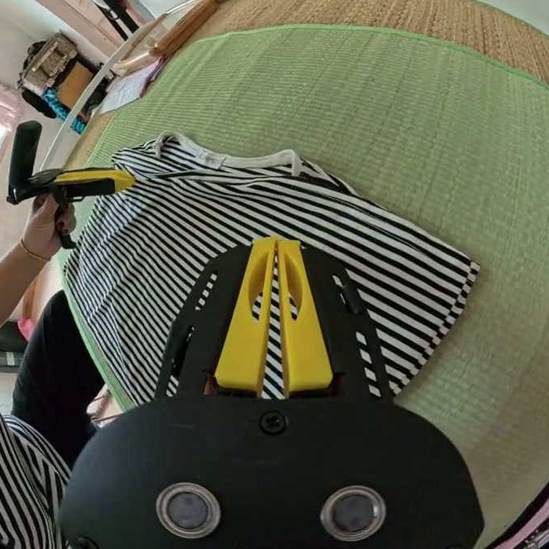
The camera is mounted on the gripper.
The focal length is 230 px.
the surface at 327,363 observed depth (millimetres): 68
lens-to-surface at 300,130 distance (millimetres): 280
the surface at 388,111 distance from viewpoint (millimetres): 231
